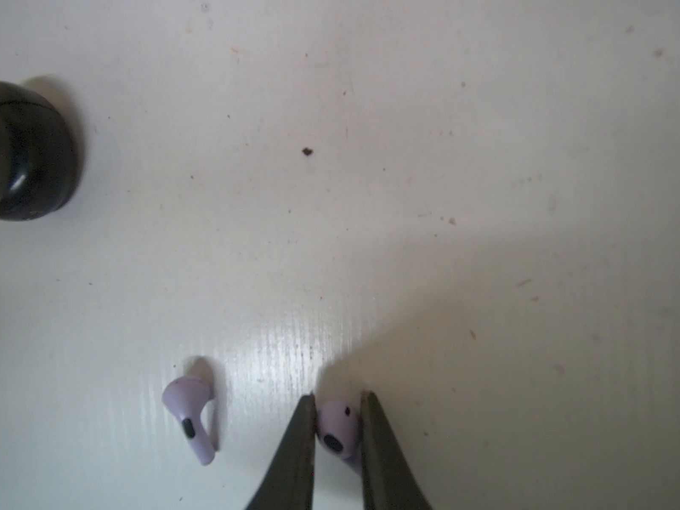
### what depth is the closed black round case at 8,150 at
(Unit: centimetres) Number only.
10.0

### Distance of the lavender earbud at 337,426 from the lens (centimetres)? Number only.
8.1

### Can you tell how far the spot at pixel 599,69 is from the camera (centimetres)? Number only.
7.7

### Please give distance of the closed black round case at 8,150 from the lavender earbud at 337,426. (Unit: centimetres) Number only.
14.3

